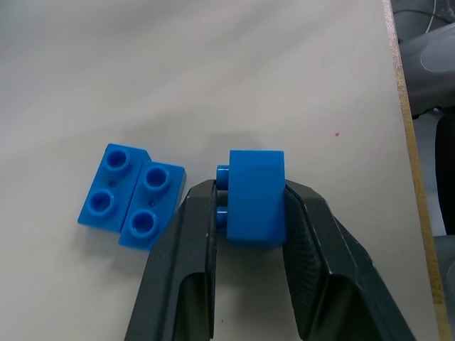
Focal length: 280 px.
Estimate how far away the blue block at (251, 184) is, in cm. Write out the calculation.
Actual size: about 3.0 cm
Endpoints: (251, 150), (251, 242)
Apparent size = 242 - 150 = 92 px
Distance from the camera = focal length * actual size / apparent size = 280 * 3.0 / 92 = 9.1 cm
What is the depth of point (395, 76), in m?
0.131
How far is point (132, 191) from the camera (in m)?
0.102
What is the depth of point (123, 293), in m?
0.098
